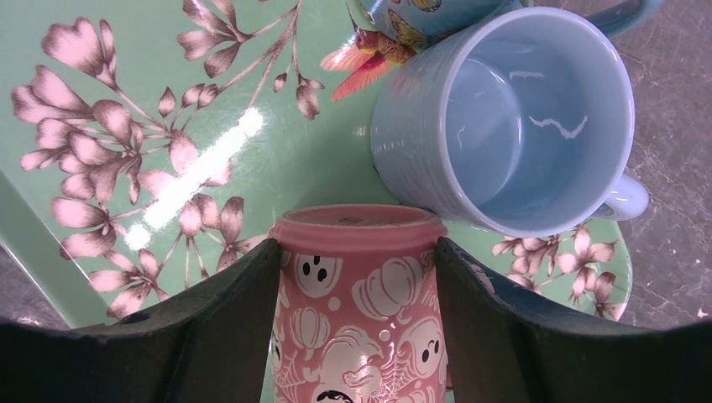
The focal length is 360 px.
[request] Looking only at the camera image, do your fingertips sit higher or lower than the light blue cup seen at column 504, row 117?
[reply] lower
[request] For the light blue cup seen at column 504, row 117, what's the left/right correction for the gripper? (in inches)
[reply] right by 3.4 inches
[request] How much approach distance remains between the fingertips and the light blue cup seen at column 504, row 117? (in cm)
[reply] roughly 9.3 centimeters
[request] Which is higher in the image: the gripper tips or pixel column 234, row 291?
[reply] the gripper tips
